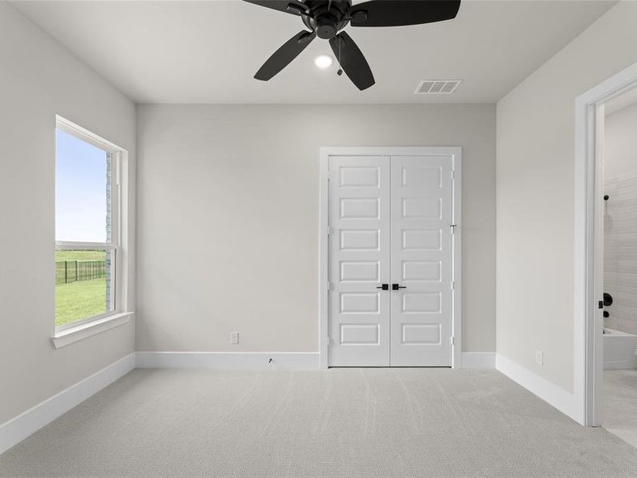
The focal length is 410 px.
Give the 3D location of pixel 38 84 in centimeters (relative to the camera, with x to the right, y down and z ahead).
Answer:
(-192, -106, 282)

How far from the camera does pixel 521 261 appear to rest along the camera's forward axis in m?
3.76

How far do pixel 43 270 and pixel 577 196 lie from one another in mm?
3814

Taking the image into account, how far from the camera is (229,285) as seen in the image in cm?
427

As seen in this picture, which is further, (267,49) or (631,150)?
(631,150)

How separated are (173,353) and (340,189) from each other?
8.01ft

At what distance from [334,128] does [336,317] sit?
1.98m

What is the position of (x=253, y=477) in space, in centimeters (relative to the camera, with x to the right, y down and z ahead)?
(-35, 129, 221)

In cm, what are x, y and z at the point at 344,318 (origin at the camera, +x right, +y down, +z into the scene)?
(27, 83, 426)

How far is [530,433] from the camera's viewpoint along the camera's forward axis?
2720 mm

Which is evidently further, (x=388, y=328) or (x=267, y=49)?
(x=388, y=328)

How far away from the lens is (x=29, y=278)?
8.94 ft

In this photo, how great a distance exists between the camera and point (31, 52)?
2748mm

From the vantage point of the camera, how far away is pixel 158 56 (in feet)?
10.5

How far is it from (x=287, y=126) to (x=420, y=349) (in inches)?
107

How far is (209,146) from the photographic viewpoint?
14.0 ft

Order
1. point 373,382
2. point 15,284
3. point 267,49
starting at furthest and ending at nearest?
point 373,382
point 267,49
point 15,284

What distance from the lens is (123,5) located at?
254 centimetres

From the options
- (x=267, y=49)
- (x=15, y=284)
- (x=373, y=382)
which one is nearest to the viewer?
(x=15, y=284)

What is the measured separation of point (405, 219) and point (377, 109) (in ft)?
3.91

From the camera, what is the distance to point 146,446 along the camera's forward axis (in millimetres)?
2559

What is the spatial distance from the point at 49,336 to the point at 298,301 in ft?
7.12

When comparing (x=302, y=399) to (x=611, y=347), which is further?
(x=611, y=347)
